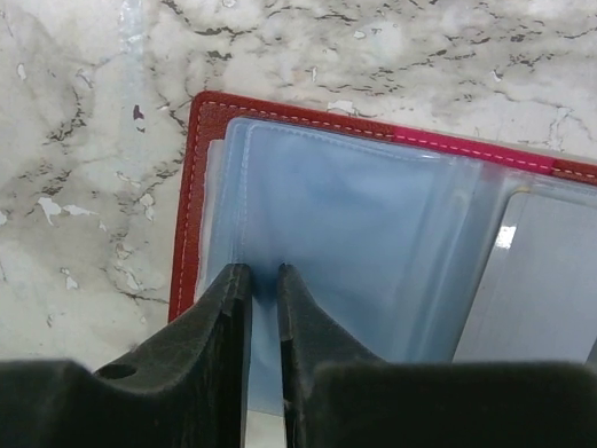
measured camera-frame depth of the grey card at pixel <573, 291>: 14.7 centimeters
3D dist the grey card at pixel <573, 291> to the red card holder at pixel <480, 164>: 4.7 centimeters
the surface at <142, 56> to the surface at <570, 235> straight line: 13.3 centimeters
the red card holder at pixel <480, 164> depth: 13.9 centimeters
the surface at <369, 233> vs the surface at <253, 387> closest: The surface at <369, 233>
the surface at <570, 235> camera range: 14.2 centimeters
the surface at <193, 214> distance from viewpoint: 15.5 centimeters
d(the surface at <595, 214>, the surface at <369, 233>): 6.2 centimeters
